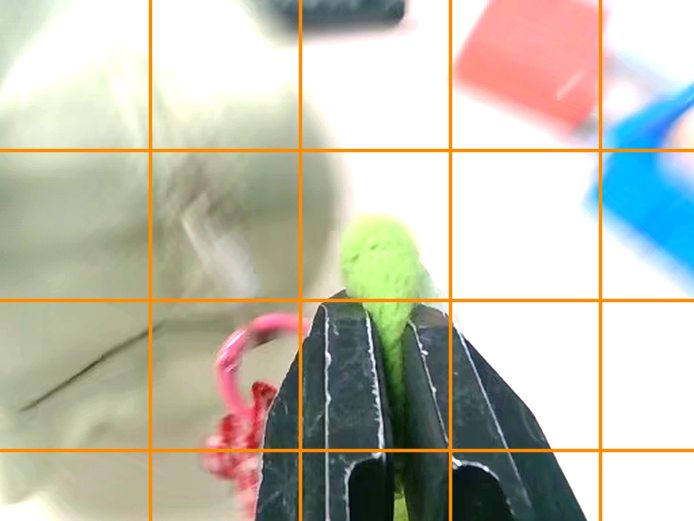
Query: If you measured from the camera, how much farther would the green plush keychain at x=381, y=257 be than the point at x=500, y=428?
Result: 0.024 m
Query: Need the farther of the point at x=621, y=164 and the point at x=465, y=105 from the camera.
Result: the point at x=465, y=105
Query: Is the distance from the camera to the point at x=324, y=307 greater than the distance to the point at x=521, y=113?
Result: no
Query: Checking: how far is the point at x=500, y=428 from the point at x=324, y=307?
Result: 0.032 m
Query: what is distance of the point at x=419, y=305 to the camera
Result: 0.086 m
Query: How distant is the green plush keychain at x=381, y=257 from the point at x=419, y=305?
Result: 0.010 m
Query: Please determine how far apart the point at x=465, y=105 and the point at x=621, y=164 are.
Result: 0.143 m
